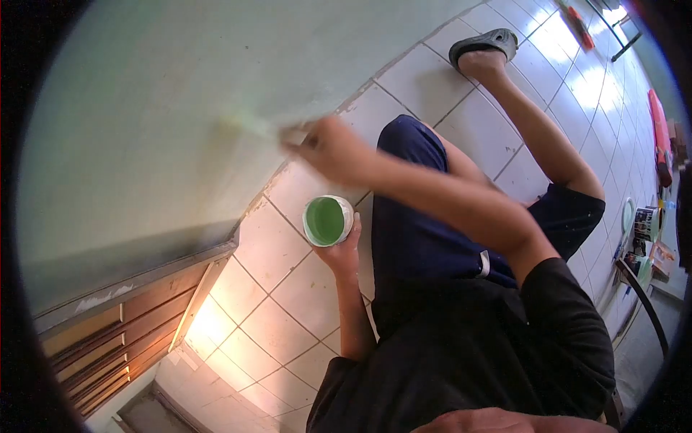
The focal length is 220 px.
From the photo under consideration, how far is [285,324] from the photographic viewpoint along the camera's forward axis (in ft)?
1.980

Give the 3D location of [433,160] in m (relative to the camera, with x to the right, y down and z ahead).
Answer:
(0.147, -0.106, 0.391)

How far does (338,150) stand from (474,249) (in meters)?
0.343

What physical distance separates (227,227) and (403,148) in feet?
1.659

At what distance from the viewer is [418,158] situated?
38.5 centimetres

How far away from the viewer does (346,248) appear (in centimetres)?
43.1

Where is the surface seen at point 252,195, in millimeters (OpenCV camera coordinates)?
(-277, -59, 554)

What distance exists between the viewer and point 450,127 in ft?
1.699

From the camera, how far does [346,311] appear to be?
447 millimetres

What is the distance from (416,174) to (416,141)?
17.9 centimetres

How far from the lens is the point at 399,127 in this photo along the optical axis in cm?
39.8

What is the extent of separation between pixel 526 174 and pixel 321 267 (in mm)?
650

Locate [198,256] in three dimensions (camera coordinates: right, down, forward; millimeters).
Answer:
(-393, 99, 452)

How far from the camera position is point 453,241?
40.0 cm

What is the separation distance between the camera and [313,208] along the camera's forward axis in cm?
43.6

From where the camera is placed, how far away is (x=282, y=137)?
0.262 metres
